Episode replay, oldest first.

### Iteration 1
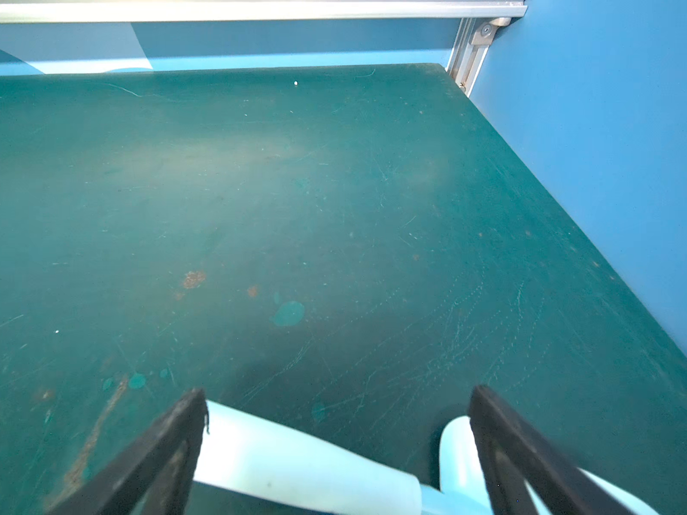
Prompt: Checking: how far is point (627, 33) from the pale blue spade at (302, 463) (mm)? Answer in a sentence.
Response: I'd say 366 mm.

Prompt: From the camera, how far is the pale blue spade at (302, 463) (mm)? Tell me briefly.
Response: Around 117 mm.

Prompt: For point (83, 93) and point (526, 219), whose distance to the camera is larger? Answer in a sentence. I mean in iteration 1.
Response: Point (83, 93) is the more distant one.


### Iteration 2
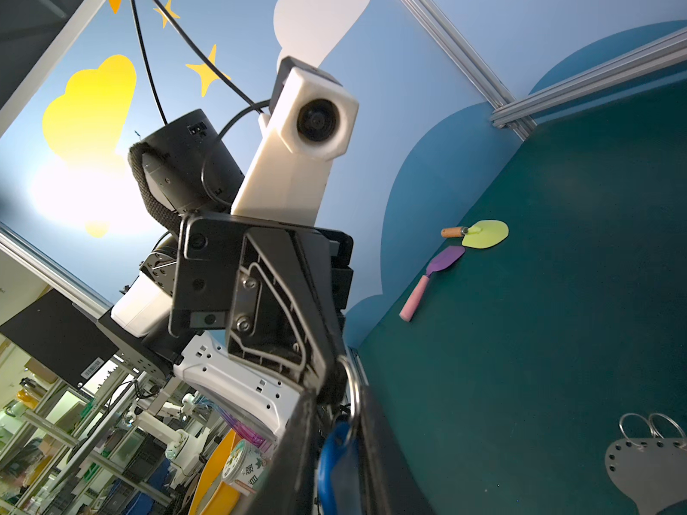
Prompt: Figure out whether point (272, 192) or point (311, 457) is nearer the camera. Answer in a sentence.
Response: I'd say point (311, 457).

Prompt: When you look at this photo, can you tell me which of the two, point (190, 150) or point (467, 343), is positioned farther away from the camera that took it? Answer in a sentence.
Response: Point (467, 343) is deeper.

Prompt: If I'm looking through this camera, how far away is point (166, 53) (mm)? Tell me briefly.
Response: About 618 mm.

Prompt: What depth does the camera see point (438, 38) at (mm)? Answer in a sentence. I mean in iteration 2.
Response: The depth is 688 mm.


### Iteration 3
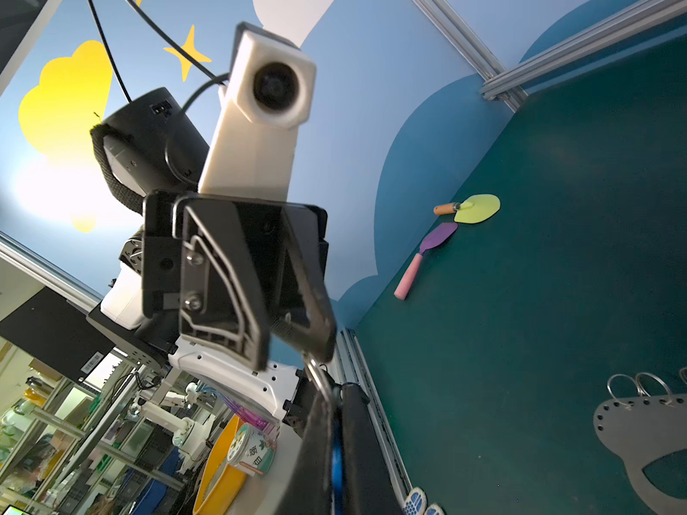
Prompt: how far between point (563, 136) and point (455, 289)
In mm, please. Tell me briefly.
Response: About 324 mm apart.


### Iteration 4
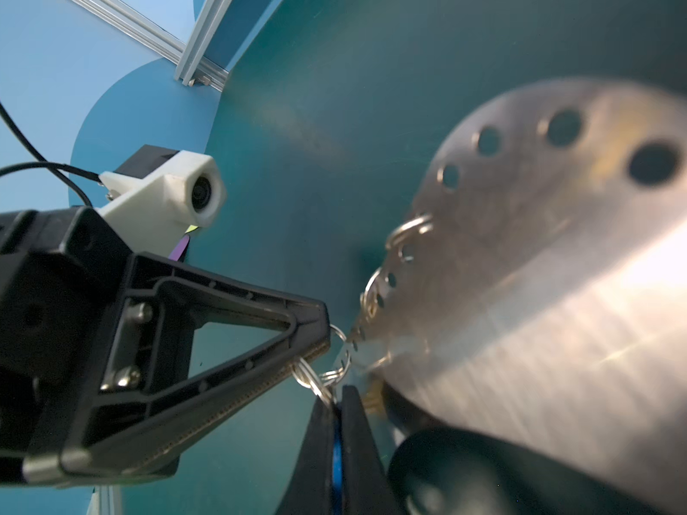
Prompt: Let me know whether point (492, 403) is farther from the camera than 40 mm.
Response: Yes

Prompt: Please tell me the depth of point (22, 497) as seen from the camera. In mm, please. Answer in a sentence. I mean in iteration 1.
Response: The camera is 128 mm from point (22, 497).

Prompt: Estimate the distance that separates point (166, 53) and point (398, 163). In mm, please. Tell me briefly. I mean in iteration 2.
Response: Looks like 600 mm.

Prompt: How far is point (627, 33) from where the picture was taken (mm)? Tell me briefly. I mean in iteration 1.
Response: About 231 mm from the camera.

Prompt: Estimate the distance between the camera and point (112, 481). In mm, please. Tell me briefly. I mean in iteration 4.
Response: About 91 mm from the camera.

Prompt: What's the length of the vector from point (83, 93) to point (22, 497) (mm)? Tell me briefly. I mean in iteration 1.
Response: Roughly 342 mm.

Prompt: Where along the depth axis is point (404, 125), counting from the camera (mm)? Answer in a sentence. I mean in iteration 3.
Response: It's roughly 719 mm from the lens.

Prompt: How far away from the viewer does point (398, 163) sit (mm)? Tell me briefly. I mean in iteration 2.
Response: Close to 741 mm.

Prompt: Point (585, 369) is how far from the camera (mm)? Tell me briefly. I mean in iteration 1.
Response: About 176 mm.

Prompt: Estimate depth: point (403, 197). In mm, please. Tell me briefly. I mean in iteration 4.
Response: Estimated at 148 mm.

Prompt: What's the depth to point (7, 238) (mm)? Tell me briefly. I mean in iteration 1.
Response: Looks like 191 mm.

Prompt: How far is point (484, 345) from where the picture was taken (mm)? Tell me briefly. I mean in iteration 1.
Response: Looks like 179 mm.

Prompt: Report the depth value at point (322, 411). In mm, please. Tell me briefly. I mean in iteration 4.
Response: 83 mm, roughly.

